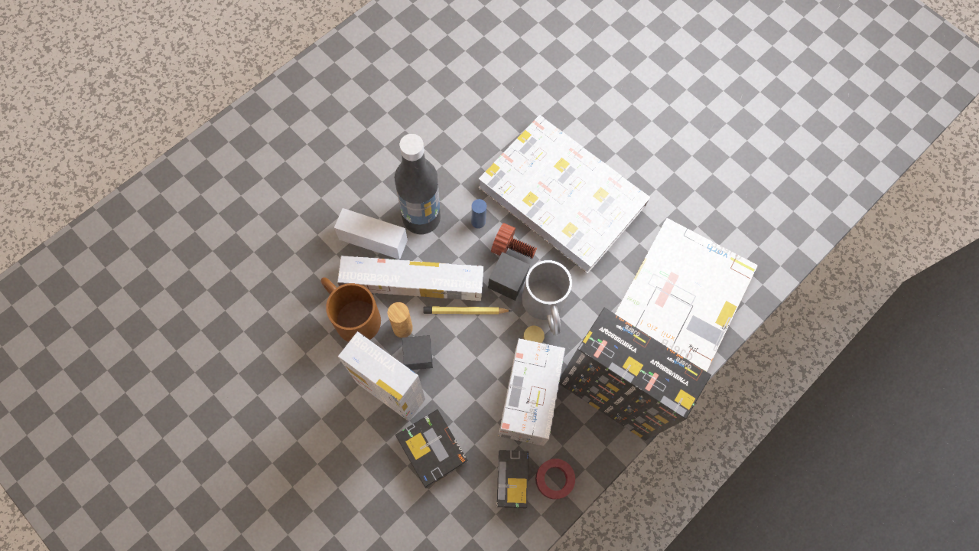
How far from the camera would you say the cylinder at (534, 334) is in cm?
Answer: about 108.3cm
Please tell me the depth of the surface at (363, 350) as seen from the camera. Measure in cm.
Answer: about 92.3cm
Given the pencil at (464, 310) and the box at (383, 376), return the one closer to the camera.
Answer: the box
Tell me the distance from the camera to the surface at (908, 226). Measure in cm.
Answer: about 195.2cm
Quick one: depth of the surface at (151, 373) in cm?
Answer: about 107.9cm
